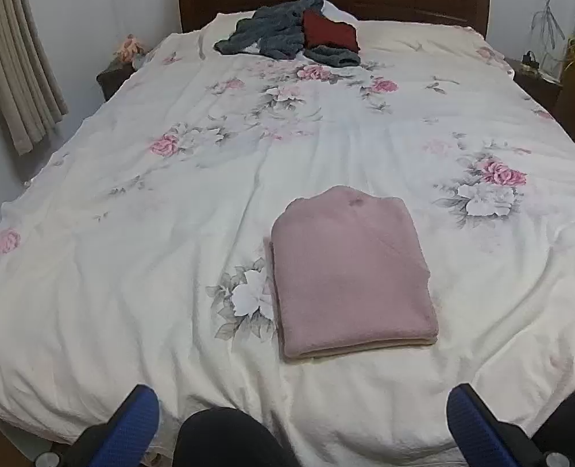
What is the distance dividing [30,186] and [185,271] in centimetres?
62.9

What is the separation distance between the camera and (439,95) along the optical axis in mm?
1044

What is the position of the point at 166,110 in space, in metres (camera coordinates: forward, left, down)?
(1.035, 0.385, -0.406)

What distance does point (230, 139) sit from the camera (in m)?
0.89

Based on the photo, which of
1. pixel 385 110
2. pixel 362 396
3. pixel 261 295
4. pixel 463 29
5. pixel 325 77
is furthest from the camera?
pixel 463 29

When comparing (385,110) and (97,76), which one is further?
(97,76)

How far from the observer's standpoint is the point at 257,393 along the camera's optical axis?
419mm

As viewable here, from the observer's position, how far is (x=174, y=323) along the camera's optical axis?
18.94 inches

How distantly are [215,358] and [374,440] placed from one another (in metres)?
0.24

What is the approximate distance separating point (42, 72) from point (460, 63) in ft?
5.94

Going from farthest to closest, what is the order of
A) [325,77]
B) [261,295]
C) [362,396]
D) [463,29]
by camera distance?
[463,29] > [325,77] > [261,295] > [362,396]

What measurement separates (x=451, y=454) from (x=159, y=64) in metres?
1.70

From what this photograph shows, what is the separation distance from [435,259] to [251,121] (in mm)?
645

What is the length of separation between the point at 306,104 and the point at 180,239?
0.63 metres

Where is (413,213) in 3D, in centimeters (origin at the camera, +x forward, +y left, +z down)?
(63.5, -23.7, -4.3)

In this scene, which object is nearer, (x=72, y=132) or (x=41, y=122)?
(x=41, y=122)

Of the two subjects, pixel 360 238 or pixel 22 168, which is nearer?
pixel 360 238

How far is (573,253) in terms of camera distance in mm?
518

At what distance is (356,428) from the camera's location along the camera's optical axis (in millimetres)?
386

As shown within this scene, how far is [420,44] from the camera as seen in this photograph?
142.9 cm

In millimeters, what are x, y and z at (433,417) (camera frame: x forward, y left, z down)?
(378, -189, 231)

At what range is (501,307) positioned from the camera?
46.1 cm

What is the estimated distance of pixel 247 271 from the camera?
1.774ft
